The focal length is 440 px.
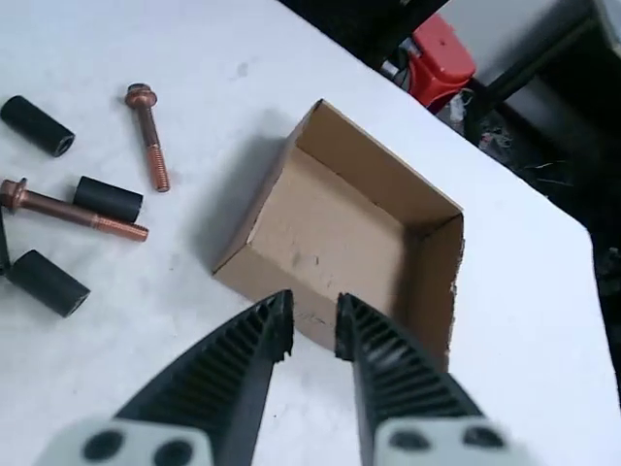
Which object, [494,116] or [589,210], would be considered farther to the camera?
[494,116]

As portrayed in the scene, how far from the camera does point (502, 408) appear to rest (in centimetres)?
35.6

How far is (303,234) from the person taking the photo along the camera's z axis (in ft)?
1.026

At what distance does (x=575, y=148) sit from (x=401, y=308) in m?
2.191

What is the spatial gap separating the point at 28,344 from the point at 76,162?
0.337 feet

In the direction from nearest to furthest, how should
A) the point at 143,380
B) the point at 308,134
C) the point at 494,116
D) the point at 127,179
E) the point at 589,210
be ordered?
the point at 143,380 < the point at 127,179 < the point at 308,134 < the point at 589,210 < the point at 494,116

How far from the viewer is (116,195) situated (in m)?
0.240

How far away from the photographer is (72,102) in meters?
0.265

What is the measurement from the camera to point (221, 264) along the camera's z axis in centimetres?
25.6

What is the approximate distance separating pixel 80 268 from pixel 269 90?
20.8 centimetres

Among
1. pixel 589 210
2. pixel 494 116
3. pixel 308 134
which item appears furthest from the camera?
pixel 494 116

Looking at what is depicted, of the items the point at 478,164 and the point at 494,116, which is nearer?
the point at 478,164

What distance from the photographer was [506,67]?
195.0 cm

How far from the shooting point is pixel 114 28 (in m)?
0.306

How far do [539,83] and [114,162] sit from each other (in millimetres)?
2133

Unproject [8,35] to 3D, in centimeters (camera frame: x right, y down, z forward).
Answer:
(-18.8, -12.0, 26.1)

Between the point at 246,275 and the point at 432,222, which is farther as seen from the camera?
the point at 432,222

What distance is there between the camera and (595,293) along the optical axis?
522mm

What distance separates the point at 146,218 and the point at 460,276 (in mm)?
274

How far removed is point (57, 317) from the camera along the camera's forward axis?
0.705 feet

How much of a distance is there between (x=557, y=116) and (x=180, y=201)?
7.318ft

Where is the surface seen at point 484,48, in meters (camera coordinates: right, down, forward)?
(0.701, -0.792, 1.876)

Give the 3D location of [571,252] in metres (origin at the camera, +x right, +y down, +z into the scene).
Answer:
(0.306, 0.023, 0.534)
